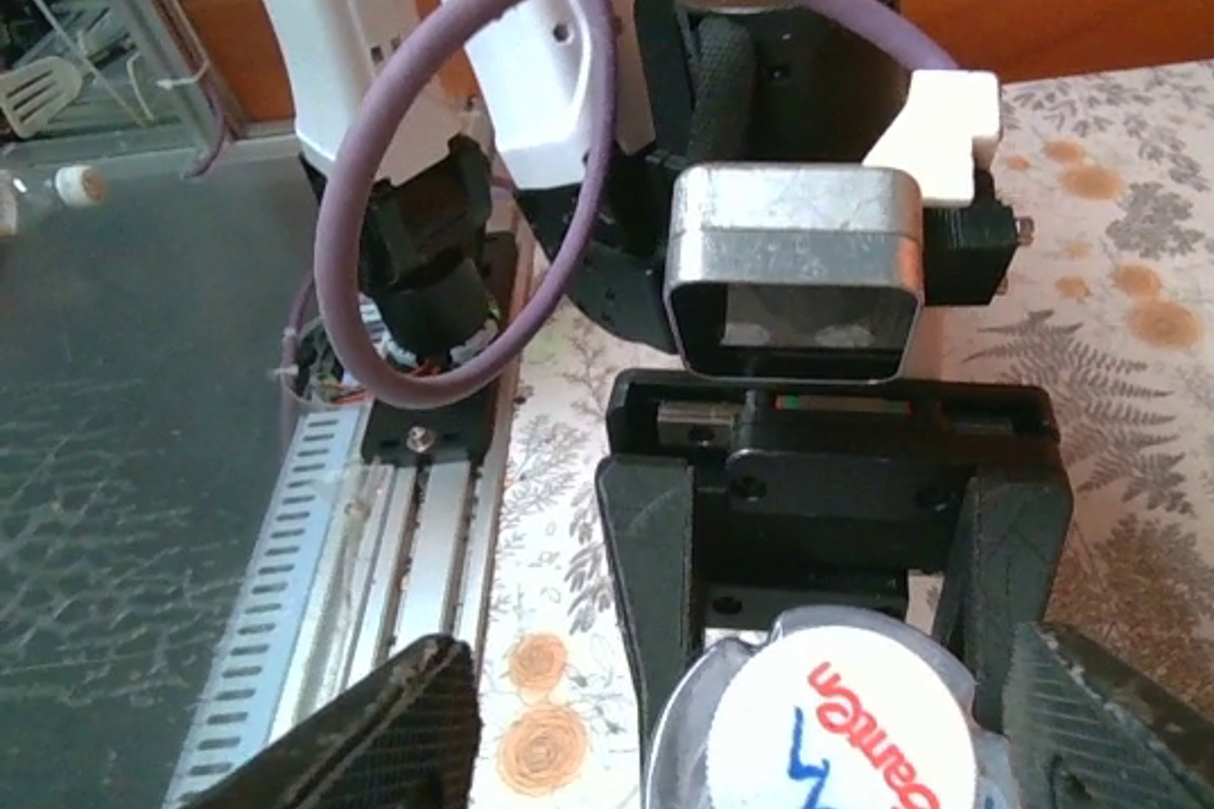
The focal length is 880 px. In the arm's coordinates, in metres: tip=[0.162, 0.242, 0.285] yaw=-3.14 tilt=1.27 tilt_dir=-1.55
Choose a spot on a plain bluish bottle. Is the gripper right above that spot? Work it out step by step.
Plain bluish bottle: pixel (821, 773)
Going straight down, the gripper lands at: (750, 715)
Offset right in the image ≈ 0.008 m
Offset up in the image ≈ -0.006 m
Image right, in the arm's axes = (cos(yaw), sin(yaw)) = (cos(-3.14), sin(-3.14)) = (-1.000, -0.002)
Image up, in the arm's axes = (-sin(yaw), cos(yaw)) = (0.002, -1.000)
Move = offset right · image right + offset up · image up = 0.008 · (-1.000, -0.002) + (-0.006) · (0.002, -1.000) = (-0.008, 0.006) m
Target = tip + move = (0.162, 0.242) + (-0.008, 0.006) = (0.154, 0.248) m
Length of the move = √((-0.008)² + 0.006²) = 0.010 m
Lined up (within 0.02 m)? 0.010 < 0.02, so yes
